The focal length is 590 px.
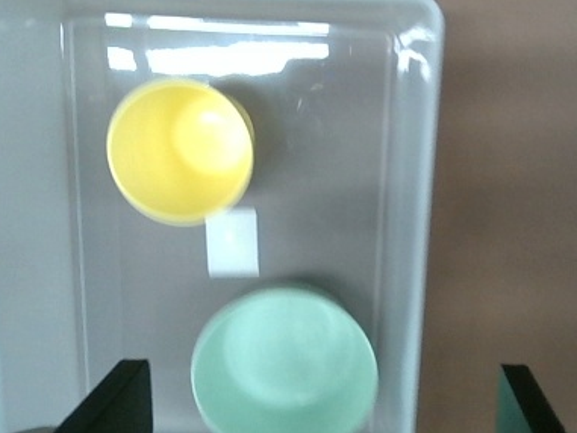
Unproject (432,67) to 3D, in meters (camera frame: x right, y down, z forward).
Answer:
(0.074, -0.076, 0.290)

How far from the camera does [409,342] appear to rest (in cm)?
33.3

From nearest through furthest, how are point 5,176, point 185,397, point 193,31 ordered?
point 5,176, point 193,31, point 185,397

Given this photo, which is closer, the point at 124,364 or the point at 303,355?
the point at 124,364

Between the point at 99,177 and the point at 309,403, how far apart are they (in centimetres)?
22.1

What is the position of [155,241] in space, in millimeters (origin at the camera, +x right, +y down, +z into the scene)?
(-92, 17, 429)

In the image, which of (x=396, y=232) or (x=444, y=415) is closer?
(x=396, y=232)

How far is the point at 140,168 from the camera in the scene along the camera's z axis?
1.161 ft

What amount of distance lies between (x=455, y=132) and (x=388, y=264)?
105 millimetres

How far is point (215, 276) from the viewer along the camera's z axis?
43.2 centimetres

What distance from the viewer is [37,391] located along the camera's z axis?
1.343 ft

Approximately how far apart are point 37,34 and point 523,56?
314 millimetres

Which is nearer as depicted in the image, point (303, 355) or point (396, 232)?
point (396, 232)

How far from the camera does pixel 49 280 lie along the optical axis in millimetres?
420

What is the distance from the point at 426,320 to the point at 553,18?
9.04 inches

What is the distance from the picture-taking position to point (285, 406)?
1.474 feet

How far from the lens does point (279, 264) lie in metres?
0.426

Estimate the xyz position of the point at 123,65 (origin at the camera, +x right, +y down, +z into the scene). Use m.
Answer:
(-0.108, -0.100, 0.399)

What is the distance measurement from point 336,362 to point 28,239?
0.726ft

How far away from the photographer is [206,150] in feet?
1.337

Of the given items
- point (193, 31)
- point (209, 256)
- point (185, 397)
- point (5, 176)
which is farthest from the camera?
point (185, 397)

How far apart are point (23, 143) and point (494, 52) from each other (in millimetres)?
304

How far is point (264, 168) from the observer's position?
0.409 meters
